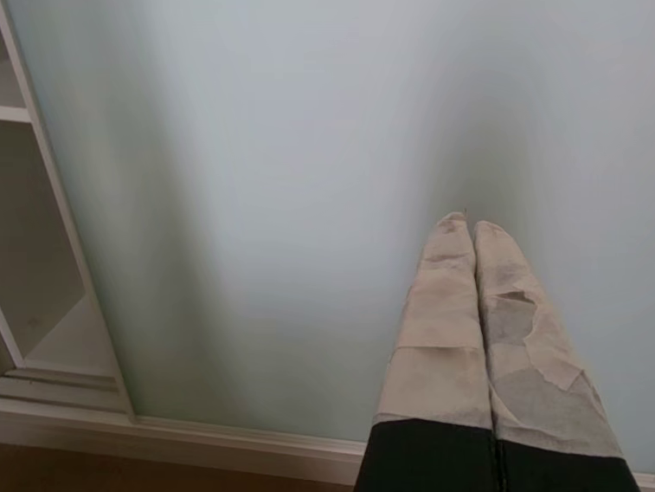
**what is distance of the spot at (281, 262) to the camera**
714 millimetres

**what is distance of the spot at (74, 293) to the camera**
1164 millimetres

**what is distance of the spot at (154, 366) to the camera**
872 millimetres

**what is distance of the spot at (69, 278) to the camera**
1147 millimetres

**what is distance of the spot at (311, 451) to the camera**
880 millimetres

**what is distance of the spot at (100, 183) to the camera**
708 millimetres

